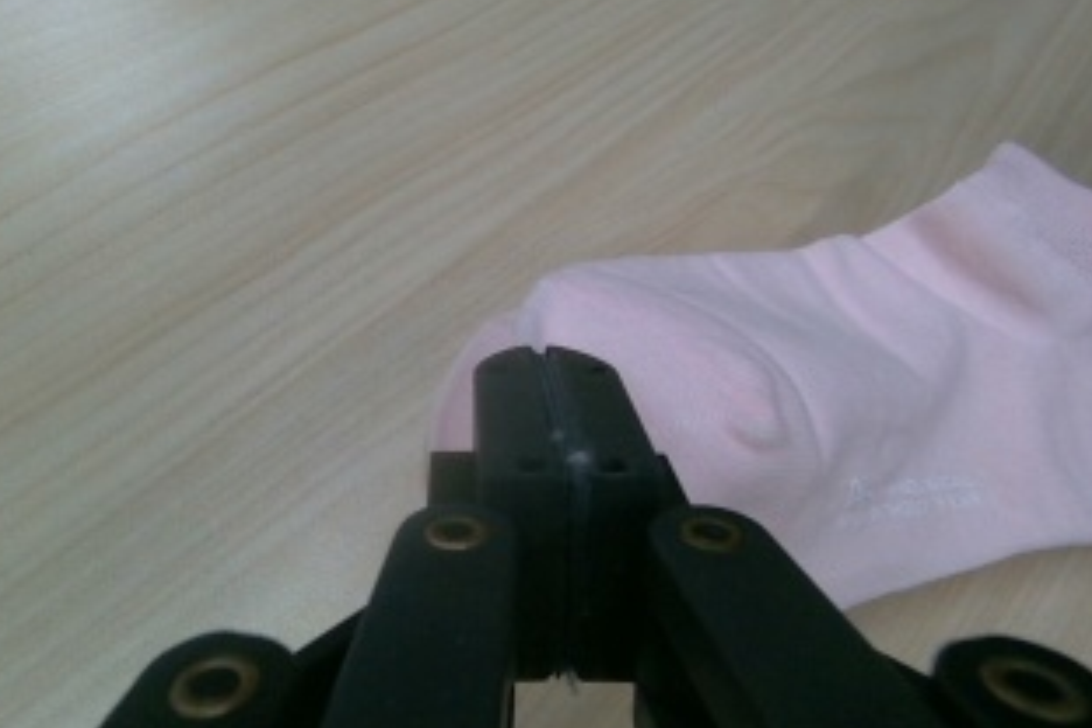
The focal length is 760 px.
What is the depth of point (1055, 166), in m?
0.233
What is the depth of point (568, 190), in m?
0.204
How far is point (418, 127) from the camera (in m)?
0.208
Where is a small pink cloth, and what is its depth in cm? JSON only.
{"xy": [915, 390], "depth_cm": 16.4}
